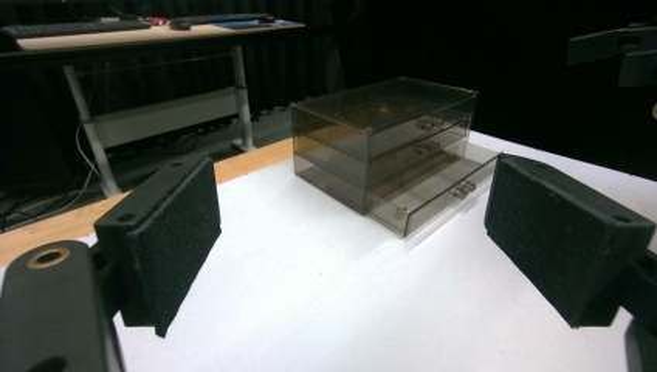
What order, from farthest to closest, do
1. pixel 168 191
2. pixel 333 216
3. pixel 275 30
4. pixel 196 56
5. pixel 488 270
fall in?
pixel 196 56 > pixel 275 30 > pixel 333 216 > pixel 488 270 > pixel 168 191

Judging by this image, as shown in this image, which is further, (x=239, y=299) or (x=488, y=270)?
(x=488, y=270)

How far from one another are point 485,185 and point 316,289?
0.970 ft

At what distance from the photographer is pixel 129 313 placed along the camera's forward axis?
0.070 meters

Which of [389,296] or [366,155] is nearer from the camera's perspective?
[389,296]

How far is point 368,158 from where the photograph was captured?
361 mm

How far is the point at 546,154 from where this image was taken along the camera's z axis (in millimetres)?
548

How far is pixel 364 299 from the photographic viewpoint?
0.960 feet

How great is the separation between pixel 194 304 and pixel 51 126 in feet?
5.363

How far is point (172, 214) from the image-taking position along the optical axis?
3.03 inches

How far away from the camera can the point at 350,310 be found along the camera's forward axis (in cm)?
28.3

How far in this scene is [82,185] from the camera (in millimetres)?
1732

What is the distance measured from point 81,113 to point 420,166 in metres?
1.535

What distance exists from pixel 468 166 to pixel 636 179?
0.230 meters

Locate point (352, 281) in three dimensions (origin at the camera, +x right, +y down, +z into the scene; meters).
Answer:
(0.022, 0.088, 0.311)

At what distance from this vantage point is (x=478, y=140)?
60.4 centimetres

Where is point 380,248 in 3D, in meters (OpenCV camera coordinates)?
(0.054, 0.065, 0.351)
